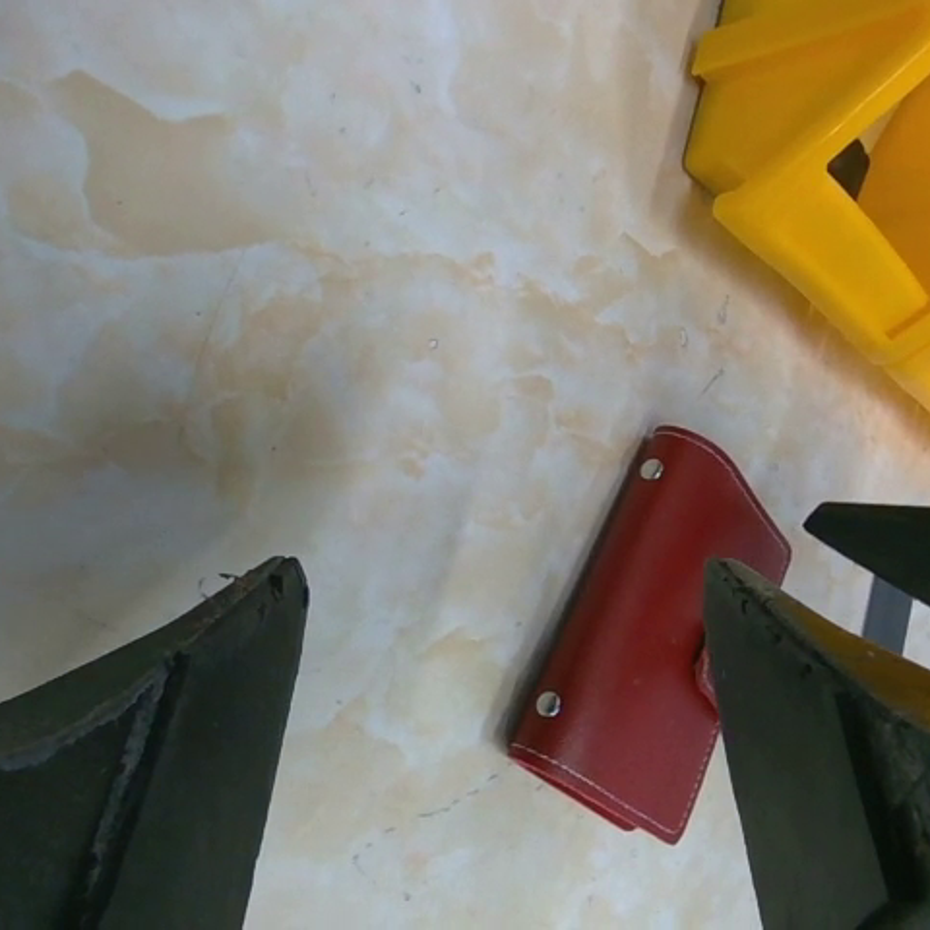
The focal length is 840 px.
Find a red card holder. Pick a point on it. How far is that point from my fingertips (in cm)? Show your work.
Where the fingertips would meet: pixel (500, 574), depth ≈ 14.9 cm
Red card holder: pixel (620, 721), depth ≈ 22.4 cm
Forward = object depth − fingertip depth = 22.4 − 14.9 = 7.5 cm
Right of the fingertips ≈ 3.2 cm
Down from the fingertips ≈ 4.9 cm
Distance = √(forward² + right² + down²) = √(7.5² + 3.2² + 4.9²) = 9.5 cm
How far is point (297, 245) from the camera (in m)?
0.169
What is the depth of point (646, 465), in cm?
24.3
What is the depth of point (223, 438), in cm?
16.1
